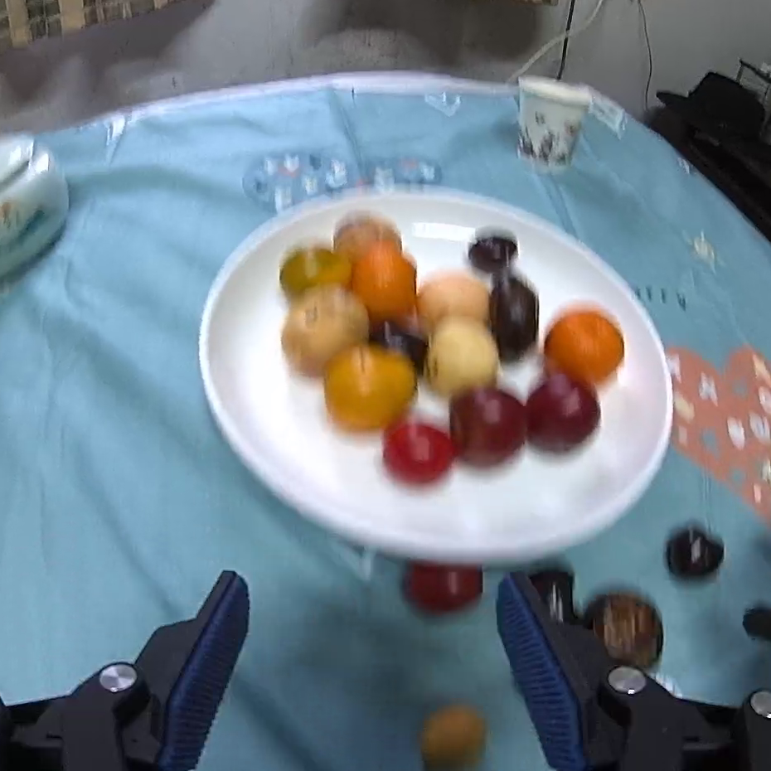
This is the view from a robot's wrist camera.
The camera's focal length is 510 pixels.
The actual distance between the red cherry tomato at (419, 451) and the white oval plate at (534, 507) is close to 6.4 cm.
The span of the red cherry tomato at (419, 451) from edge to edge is 3.1 cm.
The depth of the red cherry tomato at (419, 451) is 21.6 cm.
